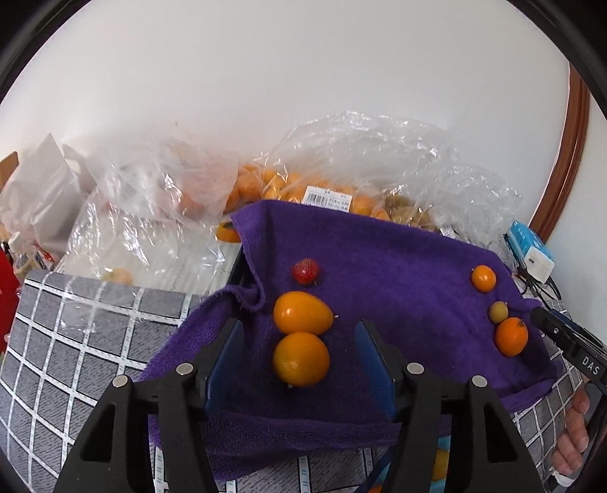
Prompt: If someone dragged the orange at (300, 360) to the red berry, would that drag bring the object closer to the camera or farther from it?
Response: farther

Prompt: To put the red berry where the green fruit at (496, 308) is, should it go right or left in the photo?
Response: right

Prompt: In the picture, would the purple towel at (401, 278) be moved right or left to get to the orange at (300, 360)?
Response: left

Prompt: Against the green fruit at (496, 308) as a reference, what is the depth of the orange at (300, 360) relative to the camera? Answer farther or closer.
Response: closer

